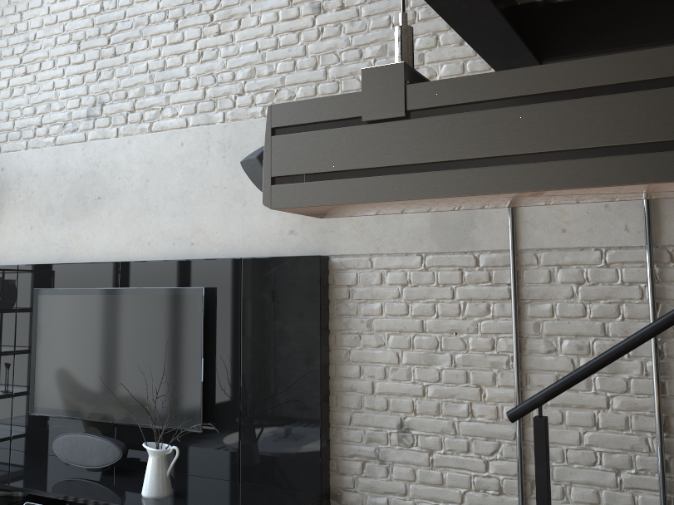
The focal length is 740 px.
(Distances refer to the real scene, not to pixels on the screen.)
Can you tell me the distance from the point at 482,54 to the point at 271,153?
1590mm

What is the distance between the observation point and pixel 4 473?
4082 millimetres

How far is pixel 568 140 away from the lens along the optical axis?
0.67 metres

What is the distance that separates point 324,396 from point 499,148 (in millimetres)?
3167

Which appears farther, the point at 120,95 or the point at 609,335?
the point at 120,95

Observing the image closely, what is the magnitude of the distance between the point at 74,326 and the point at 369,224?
1.96 m

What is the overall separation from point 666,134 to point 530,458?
295 centimetres

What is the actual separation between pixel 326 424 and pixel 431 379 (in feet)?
1.97

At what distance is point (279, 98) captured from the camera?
158 inches

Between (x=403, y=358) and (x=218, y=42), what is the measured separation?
2103 mm

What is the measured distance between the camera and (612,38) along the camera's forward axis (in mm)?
2258

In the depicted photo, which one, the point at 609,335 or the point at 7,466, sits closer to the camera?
the point at 609,335

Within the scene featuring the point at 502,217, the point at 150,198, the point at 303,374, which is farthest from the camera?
the point at 150,198

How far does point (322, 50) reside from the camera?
390 centimetres

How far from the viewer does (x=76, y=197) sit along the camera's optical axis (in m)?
4.67

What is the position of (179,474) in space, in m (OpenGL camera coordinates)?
(-0.86, -1.21, -4.06)

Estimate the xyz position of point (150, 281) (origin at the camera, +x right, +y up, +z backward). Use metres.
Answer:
(-1.08, -0.17, -4.24)

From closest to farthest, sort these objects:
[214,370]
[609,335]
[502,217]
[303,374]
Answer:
[609,335] → [502,217] → [303,374] → [214,370]

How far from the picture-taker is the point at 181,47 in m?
4.34

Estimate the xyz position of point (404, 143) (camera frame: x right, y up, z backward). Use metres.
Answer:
(0.07, 0.11, -0.74)

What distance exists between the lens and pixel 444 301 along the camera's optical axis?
355cm

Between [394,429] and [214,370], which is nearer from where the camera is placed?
[394,429]

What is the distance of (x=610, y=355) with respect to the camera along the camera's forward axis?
2.33 m
